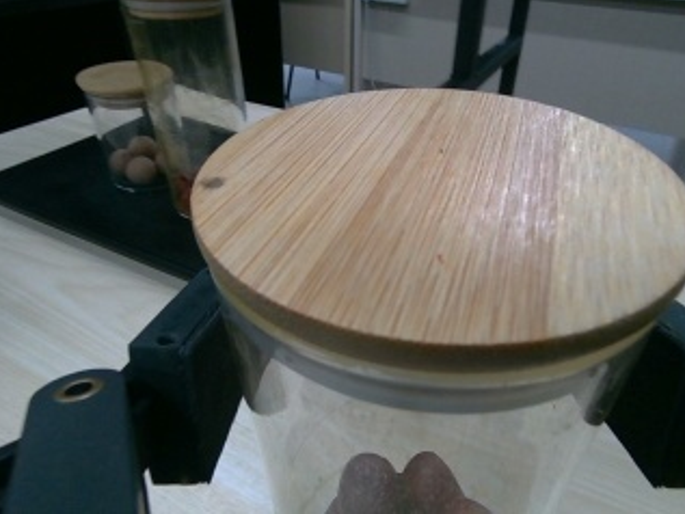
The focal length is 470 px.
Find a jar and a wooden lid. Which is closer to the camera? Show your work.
Jar: pixel (111, 87), depth ≈ 34.3 cm
Wooden lid: pixel (446, 230), depth ≈ 5.9 cm
Compare the depths: 5.9 < 34.3
Closer to the camera: wooden lid
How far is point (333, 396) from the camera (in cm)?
5.4
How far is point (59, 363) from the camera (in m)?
0.254
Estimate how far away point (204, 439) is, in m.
0.073
